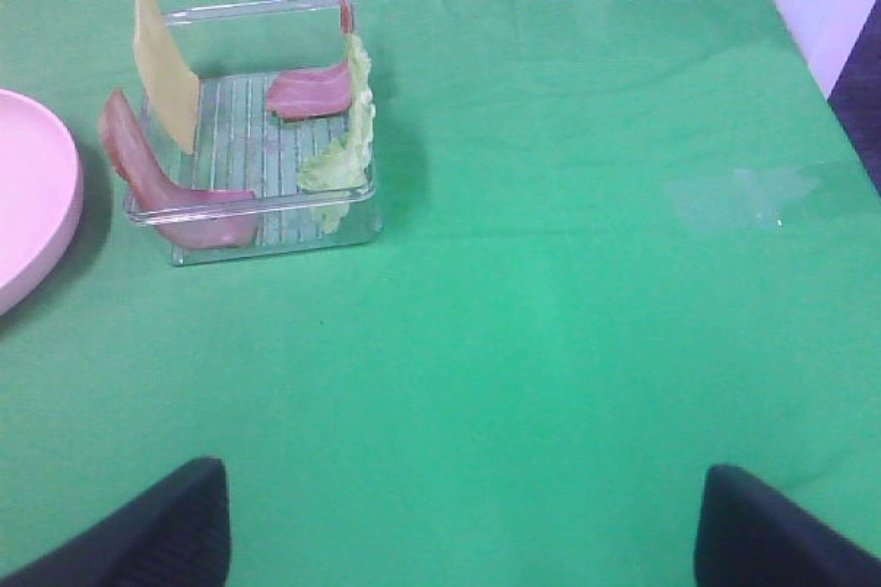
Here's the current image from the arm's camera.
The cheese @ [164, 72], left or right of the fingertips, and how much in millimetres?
181 to the left
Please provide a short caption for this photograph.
Clear basket of food pieces on green
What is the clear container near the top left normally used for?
It is normally used for holding and organising small items.
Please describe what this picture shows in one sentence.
A clear plastic basket containing imitation or real food items, including pink meat-like slices, a leafy green piece and a flat yellowish piece, rests on a green surface beside the edge of a round pink object.
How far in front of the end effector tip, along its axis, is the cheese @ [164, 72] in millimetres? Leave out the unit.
388
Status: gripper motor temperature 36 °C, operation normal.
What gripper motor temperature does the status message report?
36 °C
